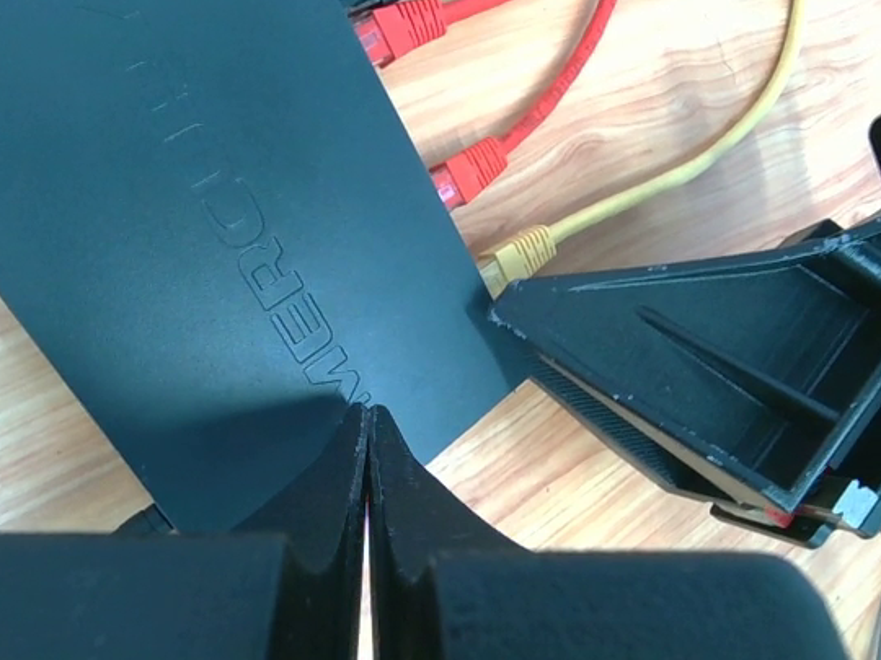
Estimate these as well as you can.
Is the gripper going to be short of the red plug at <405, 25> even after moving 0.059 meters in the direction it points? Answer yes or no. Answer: Yes.
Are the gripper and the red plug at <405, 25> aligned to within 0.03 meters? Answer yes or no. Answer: No.
